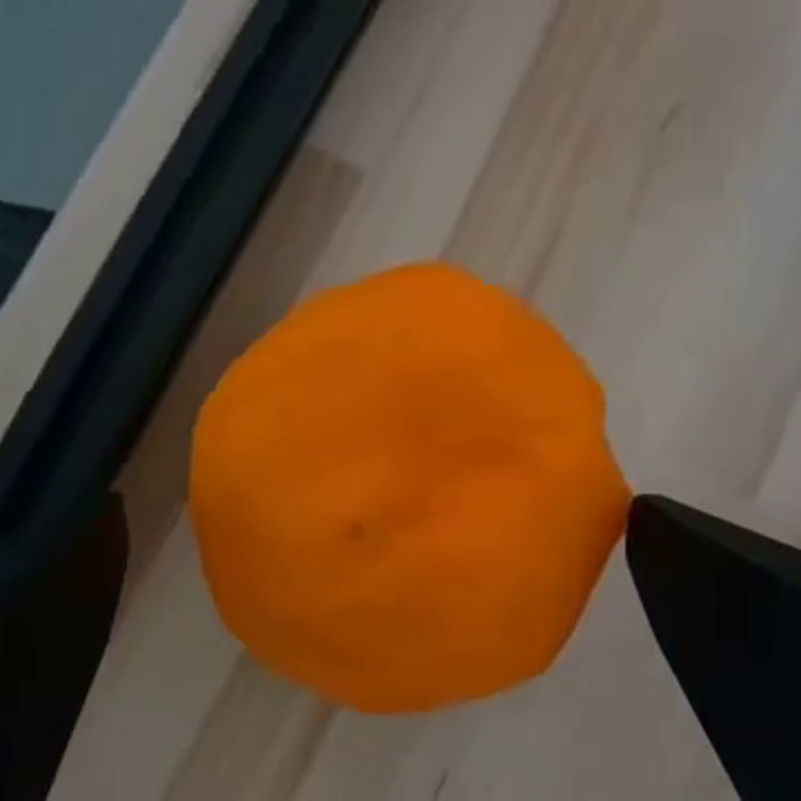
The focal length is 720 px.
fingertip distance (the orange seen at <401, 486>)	11 millimeters
